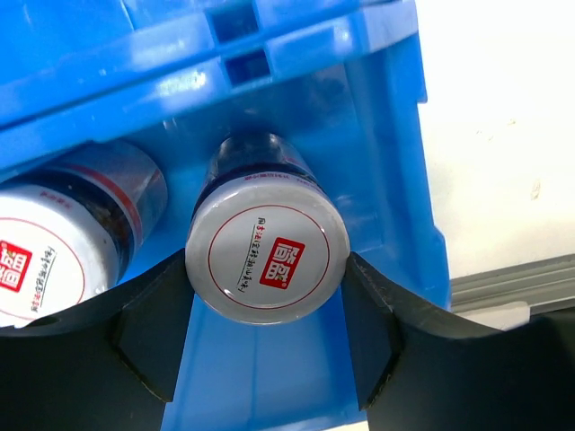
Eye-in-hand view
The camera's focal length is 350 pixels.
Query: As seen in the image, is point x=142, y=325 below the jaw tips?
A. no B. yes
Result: B
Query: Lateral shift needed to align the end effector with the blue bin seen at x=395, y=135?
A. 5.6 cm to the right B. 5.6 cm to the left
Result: A
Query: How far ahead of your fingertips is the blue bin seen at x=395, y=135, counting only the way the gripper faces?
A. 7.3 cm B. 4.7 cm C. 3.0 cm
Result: B
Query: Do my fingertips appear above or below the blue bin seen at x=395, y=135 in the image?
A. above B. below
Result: B
